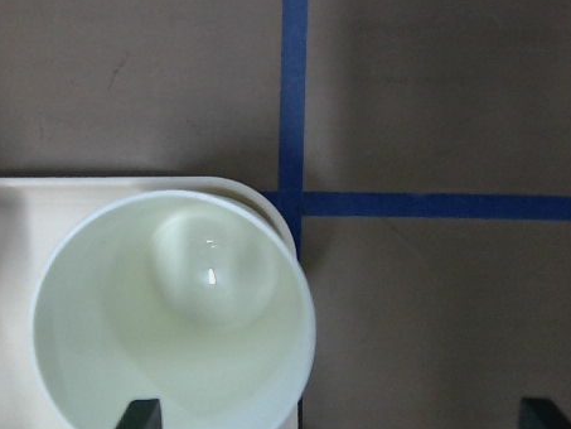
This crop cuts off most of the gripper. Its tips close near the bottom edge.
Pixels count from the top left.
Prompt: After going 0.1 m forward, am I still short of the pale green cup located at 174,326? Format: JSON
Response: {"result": false}

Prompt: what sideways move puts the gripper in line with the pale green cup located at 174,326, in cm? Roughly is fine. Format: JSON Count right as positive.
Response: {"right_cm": -6}

